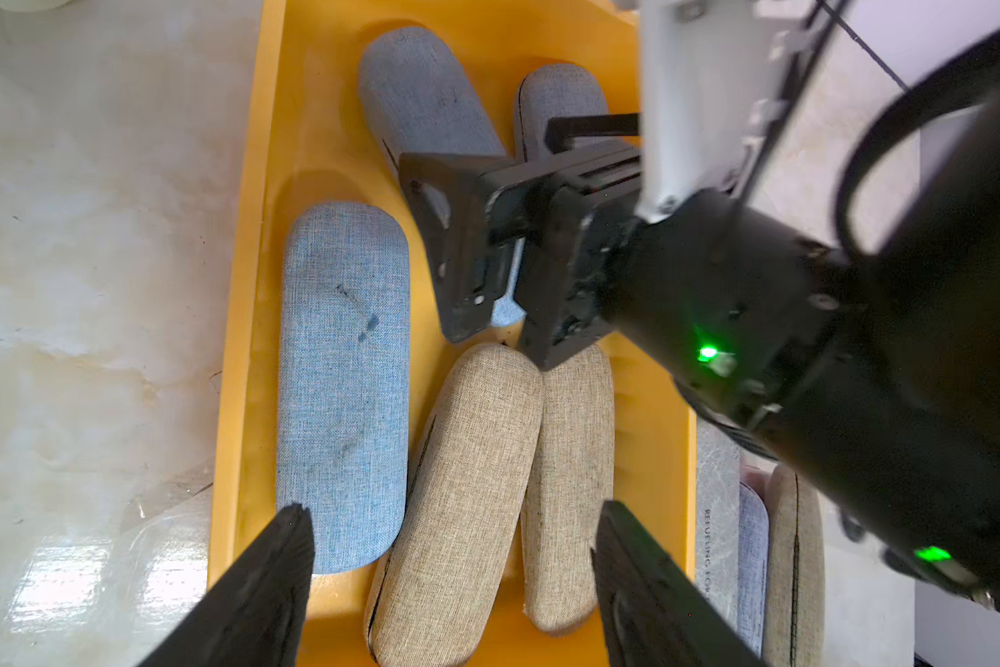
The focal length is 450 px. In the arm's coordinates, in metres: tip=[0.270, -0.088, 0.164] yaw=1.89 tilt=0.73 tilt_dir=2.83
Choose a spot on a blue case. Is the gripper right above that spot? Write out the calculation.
Blue case: pixel (343, 380)
Where the gripper would land: (324, 432)
Error right in the image ~ 0.008 m
Error up in the image ~ 0.021 m
Image right, in the arm's axes = (cos(yaw), sin(yaw)) = (cos(1.89), sin(1.89)) = (-0.314, 0.949)
Image up, in the arm's axes = (-sin(yaw), cos(yaw)) = (-0.949, -0.314)
Move = error right * image right + error up * image up = 0.008 * (-0.314, 0.949) + 0.021 * (-0.949, -0.314) = (-0.022, 0.001) m
Target = tip + move = (0.270, -0.088) + (-0.022, 0.001) = (0.248, -0.087) m
Distance to move = sqrt((-0.022)**2 + 0.001**2) = 0.022 m
Lined up (within 0.02 m)? 0.022 >= 0.02, so no
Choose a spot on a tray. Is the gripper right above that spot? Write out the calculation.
Tray: pixel (246, 310)
Where the gripper would land: (324, 432)
Error right in the image ~ -0.035 m
Error up in the image ~ 0.047 m
Image right, in the arm's axes = (cos(yaw), sin(yaw)) = (cos(1.89), sin(1.89)) = (-0.314, 0.949)
Image up, in the arm's axes = (-sin(yaw), cos(yaw)) = (-0.949, -0.314)
Move = error right * image right + error up * image up = -0.035 * (-0.314, 0.949) + 0.047 * (-0.949, -0.314) = (-0.034, -0.048) m
Target = tip + move = (0.270, -0.088) + (-0.034, -0.048) = (0.236, -0.136) m
Distance to move = sqrt((-0.034)**2 + (-0.048)**2) = 0.059 m
Lined up (within 0.02 m)? 0.059 >= 0.02, so no
